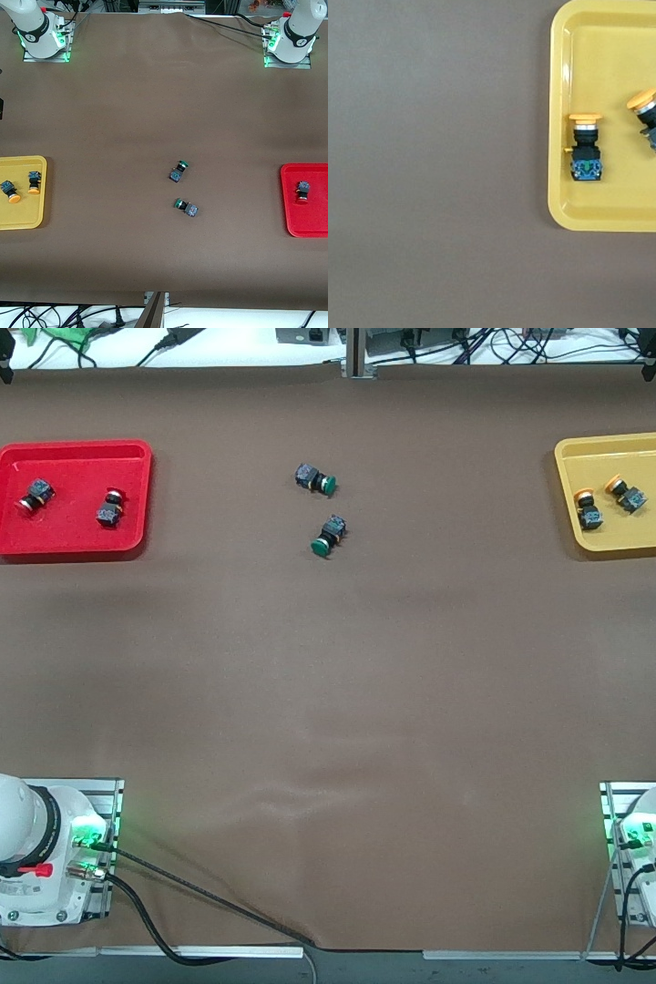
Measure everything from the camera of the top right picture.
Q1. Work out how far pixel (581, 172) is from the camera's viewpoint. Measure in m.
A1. ~0.519 meters

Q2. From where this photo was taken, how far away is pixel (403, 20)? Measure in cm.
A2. ~55.6 centimeters

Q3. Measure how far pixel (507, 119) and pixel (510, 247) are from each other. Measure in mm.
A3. ~160 millimeters

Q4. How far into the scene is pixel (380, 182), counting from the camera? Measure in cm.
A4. ~58.2 centimeters

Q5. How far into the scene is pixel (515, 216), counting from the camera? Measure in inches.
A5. ~22.3 inches

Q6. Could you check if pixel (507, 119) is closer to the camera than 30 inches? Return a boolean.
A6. true

